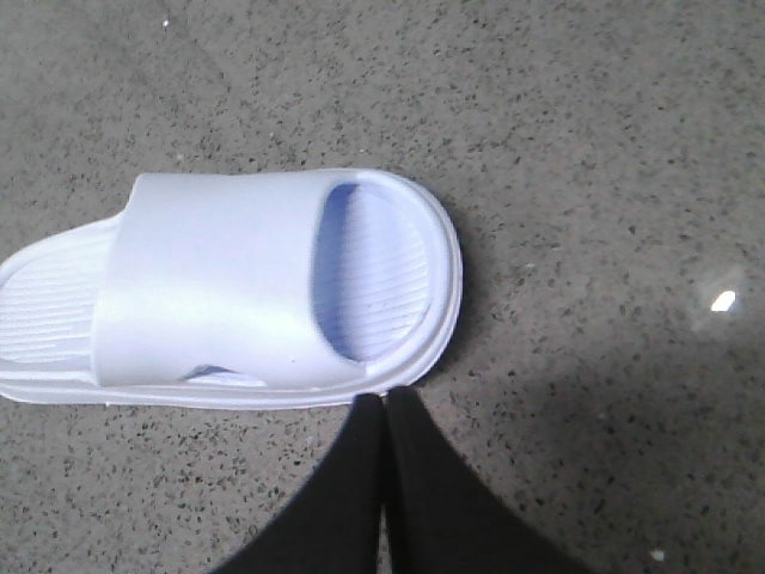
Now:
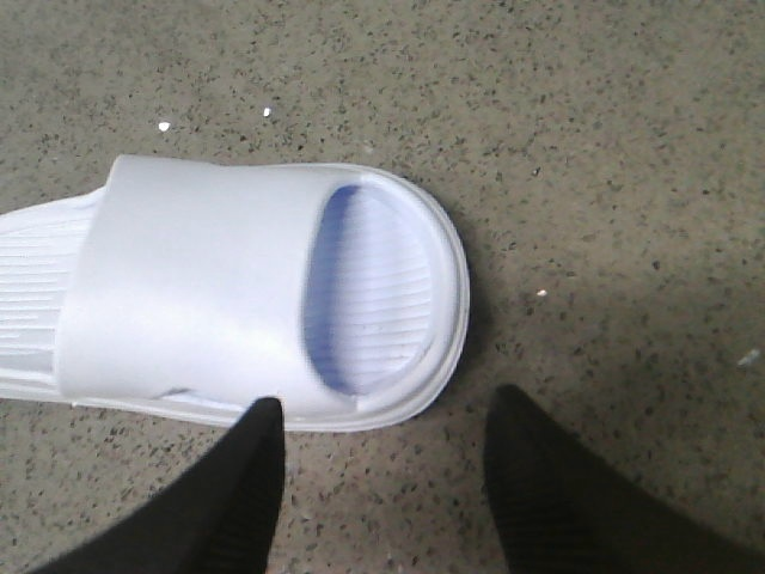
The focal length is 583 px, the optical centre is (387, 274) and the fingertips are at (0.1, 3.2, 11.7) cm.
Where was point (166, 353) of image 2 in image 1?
[192, 333]
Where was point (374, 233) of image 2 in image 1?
[373, 224]
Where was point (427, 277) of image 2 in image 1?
[423, 255]
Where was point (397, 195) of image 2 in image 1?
[392, 188]
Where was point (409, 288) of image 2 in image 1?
[407, 267]
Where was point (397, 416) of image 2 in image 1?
[404, 379]
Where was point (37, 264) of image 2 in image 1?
[69, 283]
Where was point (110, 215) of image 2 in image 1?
[132, 226]
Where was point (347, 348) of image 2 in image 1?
[355, 326]
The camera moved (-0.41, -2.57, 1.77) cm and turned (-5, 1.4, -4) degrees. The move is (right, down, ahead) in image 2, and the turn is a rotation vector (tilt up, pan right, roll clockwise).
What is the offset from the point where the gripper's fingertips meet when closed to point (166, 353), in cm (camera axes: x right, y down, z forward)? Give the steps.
Match in image 1: (192, 333)
Lens distortion: small
Without the rotation = (192, 333) rotated by (5, -1.4, 4) degrees = (175, 268)
Parallax in y = 268 - 353 = -85 px
Pixels from centre = 268 - 274 = -6 px
Depth = (focal length × move down - pixels from centre × move ahead) / parallax = (583 × (-2.57) - (-6) × 1.77) / (-85) = (-1498.31 - (-10.62)) / (-85) = -1487.69 / (-85) = 17.5 cm
Right of the camera = (x - centre x) × depth / focal length = (166 - 387) × 17.5 / 583 = -6.6 cm
Down from the camera = (y - centre y) × depth / focal length = (353 - 274) × 17.5 / 583 = 2.4 cm
From the fingertips = (right, down, depth) - fingertips = (-6.6, 2.4, 17.5) - (0.1, 3.2, 11.7) = (-6.7, -0.8, 5.8) cm
Between the fingers? no
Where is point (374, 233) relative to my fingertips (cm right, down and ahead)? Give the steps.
Match in image 1: (373, 224)
Lens distortion: small
Without the rotation = (373, 224) rotated by (5, -1.4, 4) degrees = (364, 171)
Parallax in y = 171 - 233 = -62 px
Pixels from centre = 171 - 274 = -103 px
Depth = (focal length × move down - pixels from centre × move ahead) / parallax = (583 × (-2.57) - (-103) × 1.77) / (-62) = (-1498.31 - (-182.31)) / (-62) = -1316 / (-62) = 21.2 cm
Right of the camera = (x - centre x) × depth / focal length = (374 - 387) × 21.2 / 583 = -0.5 cm
Down from the camera = (y - centre y) × depth / focal length = (233 - 274) × 21.2 / 583 = -1.5 cm
From the fingertips = (right, down, depth) - fingertips = (-0.5, -1.5, 21.2) - (0.1, 3.2, 11.7) = (-0.6, -4.7, 9.5) cm
Between the fingers? no
